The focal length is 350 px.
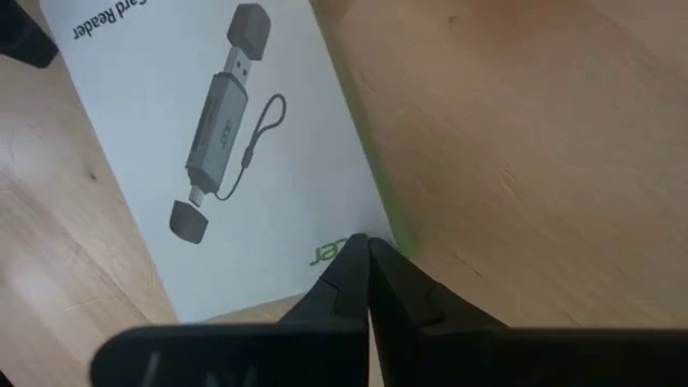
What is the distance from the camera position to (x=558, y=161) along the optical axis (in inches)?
3.86

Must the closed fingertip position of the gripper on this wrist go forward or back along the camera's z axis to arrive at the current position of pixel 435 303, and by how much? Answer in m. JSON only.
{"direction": "back", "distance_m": 0.045}

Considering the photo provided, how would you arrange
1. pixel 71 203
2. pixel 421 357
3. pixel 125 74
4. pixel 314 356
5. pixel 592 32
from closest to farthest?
pixel 314 356, pixel 421 357, pixel 592 32, pixel 125 74, pixel 71 203

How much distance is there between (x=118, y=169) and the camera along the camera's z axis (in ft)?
0.418

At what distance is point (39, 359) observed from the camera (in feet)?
0.556

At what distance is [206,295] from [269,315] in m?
0.024

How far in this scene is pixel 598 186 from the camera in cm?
9.6

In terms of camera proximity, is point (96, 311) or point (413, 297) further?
point (96, 311)

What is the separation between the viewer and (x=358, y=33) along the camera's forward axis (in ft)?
0.353

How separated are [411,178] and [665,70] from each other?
70mm

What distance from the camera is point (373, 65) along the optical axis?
0.108m

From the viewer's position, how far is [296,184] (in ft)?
0.375

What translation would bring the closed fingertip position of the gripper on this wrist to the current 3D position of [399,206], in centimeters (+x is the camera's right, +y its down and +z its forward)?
(0.7, -1.4, 0.3)

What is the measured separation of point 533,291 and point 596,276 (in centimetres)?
1.7

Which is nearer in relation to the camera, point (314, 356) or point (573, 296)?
point (314, 356)

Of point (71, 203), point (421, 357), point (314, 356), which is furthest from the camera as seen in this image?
point (71, 203)

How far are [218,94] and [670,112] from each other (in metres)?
0.128

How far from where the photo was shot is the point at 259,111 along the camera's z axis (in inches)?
4.46

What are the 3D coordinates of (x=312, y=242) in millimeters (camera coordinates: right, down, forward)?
(-10, 16, 114)

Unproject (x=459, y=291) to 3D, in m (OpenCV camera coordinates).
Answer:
(0.037, 0.032, 0.110)

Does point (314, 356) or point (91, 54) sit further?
point (91, 54)

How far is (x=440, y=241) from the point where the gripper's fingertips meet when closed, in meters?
0.020

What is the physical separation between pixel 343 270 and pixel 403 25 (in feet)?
0.244

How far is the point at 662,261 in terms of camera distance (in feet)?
0.309

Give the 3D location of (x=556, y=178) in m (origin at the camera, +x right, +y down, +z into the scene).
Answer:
(0.061, -0.004, 0.099)

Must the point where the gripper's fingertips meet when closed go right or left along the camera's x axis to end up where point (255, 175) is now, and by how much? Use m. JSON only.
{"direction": "left", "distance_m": 0.040}
